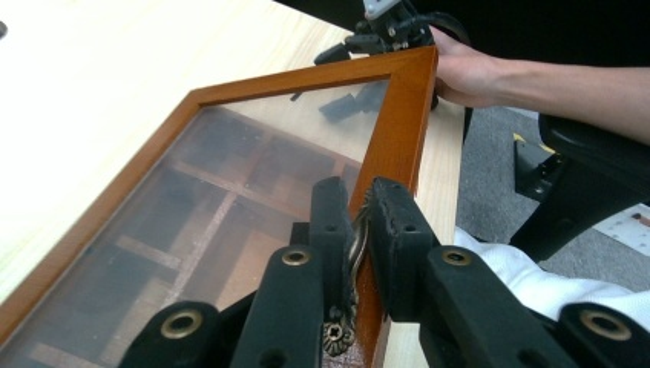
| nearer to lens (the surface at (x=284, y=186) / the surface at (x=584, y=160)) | the surface at (x=284, y=186) |
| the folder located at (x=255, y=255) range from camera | not in this picture |
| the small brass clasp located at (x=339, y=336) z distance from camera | 83 mm |
